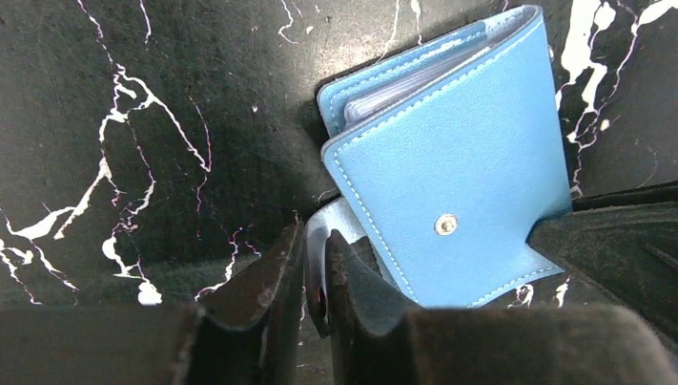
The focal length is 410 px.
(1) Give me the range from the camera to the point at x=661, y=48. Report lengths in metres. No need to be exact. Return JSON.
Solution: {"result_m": 0.15}
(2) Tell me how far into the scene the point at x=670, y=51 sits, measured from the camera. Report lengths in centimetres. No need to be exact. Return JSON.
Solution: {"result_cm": 15}
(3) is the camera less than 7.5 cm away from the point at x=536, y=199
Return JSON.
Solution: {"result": false}
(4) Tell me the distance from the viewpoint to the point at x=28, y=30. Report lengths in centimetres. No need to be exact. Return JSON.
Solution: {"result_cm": 10}
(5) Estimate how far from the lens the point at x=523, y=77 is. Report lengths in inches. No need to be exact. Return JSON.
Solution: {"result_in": 5}
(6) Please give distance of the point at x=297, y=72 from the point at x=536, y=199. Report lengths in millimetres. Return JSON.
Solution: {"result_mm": 99}
